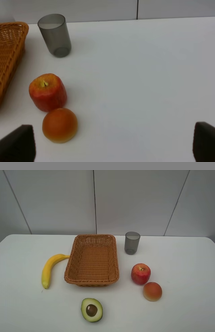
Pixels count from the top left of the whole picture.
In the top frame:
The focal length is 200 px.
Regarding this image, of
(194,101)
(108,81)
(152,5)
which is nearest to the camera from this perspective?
(194,101)

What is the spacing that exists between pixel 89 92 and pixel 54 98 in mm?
90

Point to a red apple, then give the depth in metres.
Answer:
(48, 92), 0.396 metres

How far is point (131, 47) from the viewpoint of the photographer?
0.559 m

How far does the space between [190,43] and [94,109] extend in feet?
1.055

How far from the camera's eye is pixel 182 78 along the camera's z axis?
0.470 m

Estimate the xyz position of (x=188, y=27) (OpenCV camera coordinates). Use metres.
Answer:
(0.238, -0.160, 0.600)

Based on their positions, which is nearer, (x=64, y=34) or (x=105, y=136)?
(x=105, y=136)

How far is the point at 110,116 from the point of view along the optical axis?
0.418 metres

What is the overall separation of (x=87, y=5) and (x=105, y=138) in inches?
16.36

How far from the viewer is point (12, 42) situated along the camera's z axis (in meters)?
0.581

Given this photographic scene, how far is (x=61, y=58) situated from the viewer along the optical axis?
0.551 meters

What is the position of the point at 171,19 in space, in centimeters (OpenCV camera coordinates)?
(20.0, -19.5, 63.4)

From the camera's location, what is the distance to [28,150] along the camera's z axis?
0.105 m

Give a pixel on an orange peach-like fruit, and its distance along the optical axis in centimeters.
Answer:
[59, 125], 36.7 centimeters

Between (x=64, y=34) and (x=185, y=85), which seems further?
(x=64, y=34)

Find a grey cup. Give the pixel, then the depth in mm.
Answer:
(54, 34), 492 mm

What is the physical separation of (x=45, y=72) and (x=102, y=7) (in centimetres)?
26.8

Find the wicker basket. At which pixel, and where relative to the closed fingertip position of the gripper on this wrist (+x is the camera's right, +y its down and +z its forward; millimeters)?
[10,57], offset (-226, -87, 347)

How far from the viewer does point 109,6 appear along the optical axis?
62.0cm

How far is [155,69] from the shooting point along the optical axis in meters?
0.496
